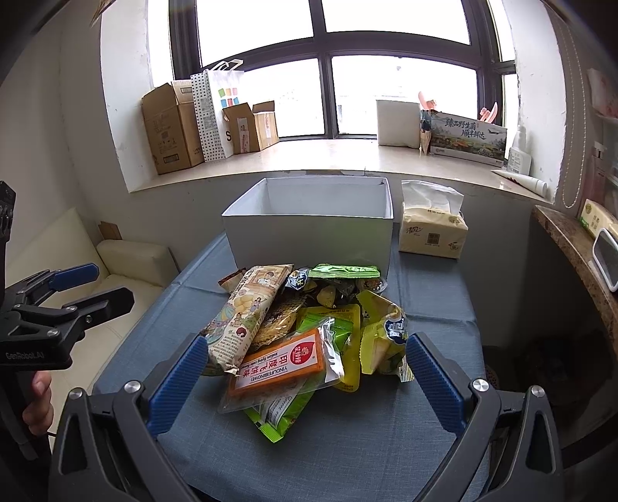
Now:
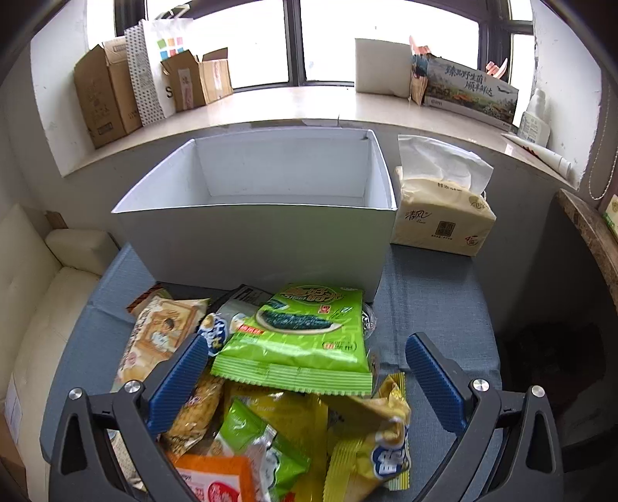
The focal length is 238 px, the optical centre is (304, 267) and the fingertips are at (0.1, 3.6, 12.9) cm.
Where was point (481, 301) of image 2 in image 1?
[461, 284]
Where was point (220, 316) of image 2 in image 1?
[301, 270]
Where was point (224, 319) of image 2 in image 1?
[304, 271]
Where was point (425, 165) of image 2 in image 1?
[419, 199]
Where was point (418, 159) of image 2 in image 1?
[415, 195]
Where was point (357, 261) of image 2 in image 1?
[374, 250]
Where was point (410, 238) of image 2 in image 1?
[411, 246]
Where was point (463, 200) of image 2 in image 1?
[444, 219]
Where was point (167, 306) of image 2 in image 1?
[267, 267]
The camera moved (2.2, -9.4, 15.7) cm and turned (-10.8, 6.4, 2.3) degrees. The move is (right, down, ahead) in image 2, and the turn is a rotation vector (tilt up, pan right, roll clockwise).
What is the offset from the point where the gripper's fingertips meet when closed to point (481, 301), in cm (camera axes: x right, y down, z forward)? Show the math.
Match in image 1: (461, 284)
Lens distortion: too large to triangulate
Depth by eye ≈ 23.6 cm
Right of the camera ≈ 22.2 cm
Down from the camera ≈ 4.3 cm
From the fingertips = (right, down, depth) - fingertips = (22.2, 4.3, 23.6) - (0.1, 3.6, 12.9) = (22.1, 0.7, 10.7) cm
Between the fingers? no
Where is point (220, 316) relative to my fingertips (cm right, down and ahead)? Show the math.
Match in image 1: (301, 270)
Lens distortion: small
Without the rotation = (301, 270) rotated by (10.8, -6.4, -2.3) degrees = (273, 225)
Parallax in y = 225 - 316 = -91 px
Pixels from centre = 225 - 267 = -42 px
Depth = (focal length × move down - pixels from centre × move ahead) / parallax = (238 × (-9.4) - (-42) × 15.7) / (-91) = (-2237.2 - (-659.4)) / (-91) = -1577.8 / (-91) = 17.3 cm
Right of the camera ≈ -6.5 cm
Down from the camera ≈ 3.8 cm
From the fingertips = (right, down, depth) - fingertips = (-6.5, 3.8, 17.3) - (0.1, 3.6, 12.9) = (-6.6, 0.2, 4.4) cm
Between the fingers? no
